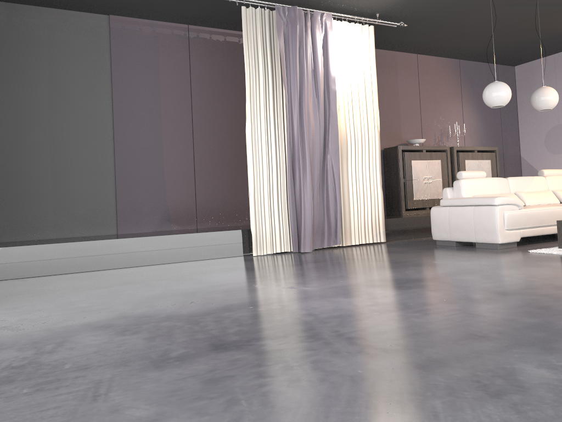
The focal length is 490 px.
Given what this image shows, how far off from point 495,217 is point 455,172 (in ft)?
10.5

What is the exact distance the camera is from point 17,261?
4.52 m

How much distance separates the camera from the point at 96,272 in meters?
4.66

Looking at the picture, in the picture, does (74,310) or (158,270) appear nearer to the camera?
(74,310)

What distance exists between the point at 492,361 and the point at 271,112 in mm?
4324

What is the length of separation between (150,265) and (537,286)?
3.61m

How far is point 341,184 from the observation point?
237 inches

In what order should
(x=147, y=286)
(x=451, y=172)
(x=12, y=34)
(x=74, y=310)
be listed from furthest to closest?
(x=451, y=172) → (x=12, y=34) → (x=147, y=286) → (x=74, y=310)

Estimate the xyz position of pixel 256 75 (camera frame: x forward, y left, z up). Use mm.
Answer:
(5572, 280, 1275)

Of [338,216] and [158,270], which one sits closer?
[158,270]

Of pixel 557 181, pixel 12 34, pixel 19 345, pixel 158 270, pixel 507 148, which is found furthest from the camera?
pixel 507 148

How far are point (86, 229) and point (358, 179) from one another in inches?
132

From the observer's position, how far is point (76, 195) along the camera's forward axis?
18.8 feet

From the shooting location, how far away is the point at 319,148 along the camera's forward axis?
18.8 ft

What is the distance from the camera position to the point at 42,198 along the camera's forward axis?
5564 mm

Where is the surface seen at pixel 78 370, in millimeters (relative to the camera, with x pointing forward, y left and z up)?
(1776, 739, -670)

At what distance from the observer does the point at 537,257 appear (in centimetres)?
420

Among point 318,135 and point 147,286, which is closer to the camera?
point 147,286

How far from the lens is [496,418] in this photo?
48.5 inches

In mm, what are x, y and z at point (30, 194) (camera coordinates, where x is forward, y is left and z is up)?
(5510, 2840, -83)

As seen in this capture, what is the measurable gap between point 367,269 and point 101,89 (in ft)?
13.0

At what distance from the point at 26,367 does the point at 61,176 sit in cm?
422

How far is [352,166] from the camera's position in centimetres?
613
